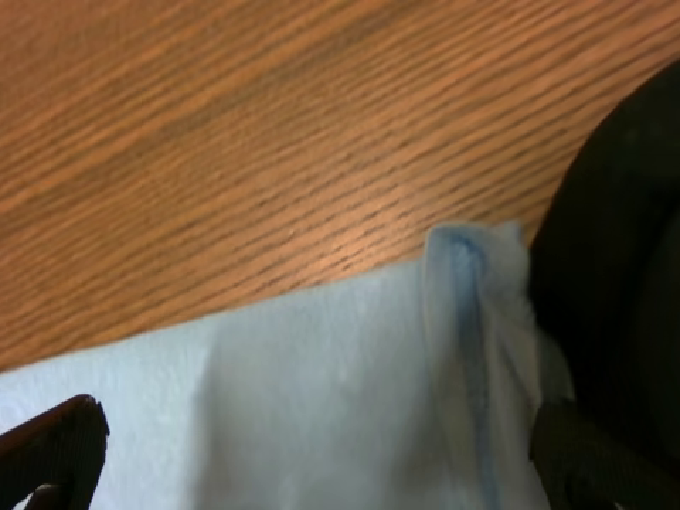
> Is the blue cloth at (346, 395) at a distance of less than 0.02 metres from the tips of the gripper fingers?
No
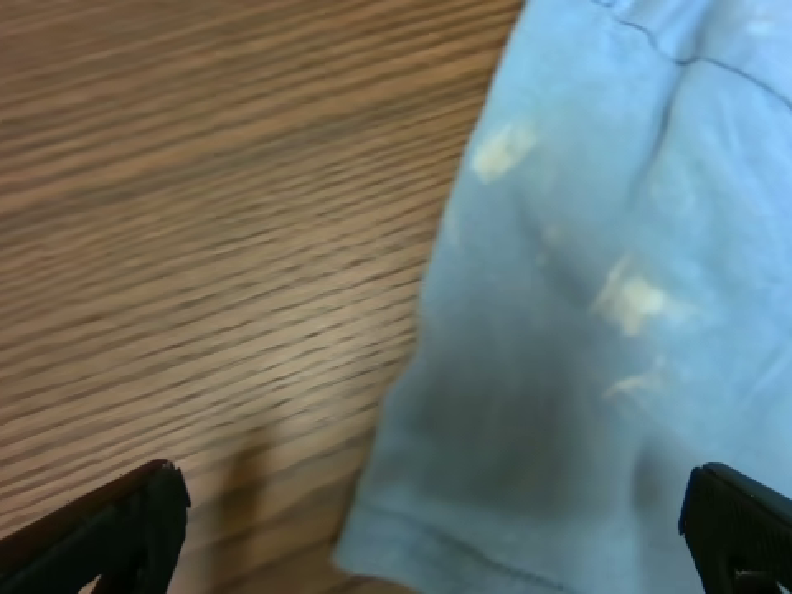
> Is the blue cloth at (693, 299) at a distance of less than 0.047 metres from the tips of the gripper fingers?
No
